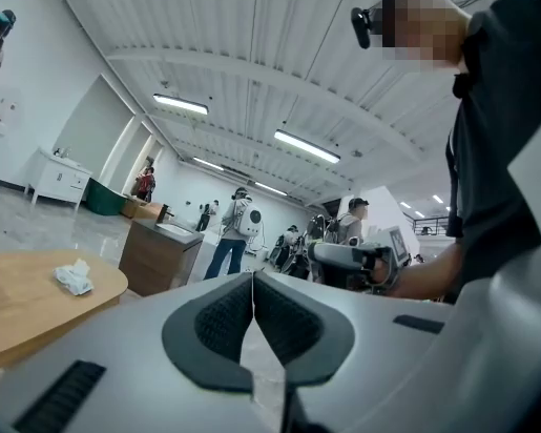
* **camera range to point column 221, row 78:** 1.8m.
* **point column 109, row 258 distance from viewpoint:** 1.4m.
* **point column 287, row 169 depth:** 4.4m.
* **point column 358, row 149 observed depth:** 2.6m.
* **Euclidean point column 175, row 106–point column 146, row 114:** 1.0m.
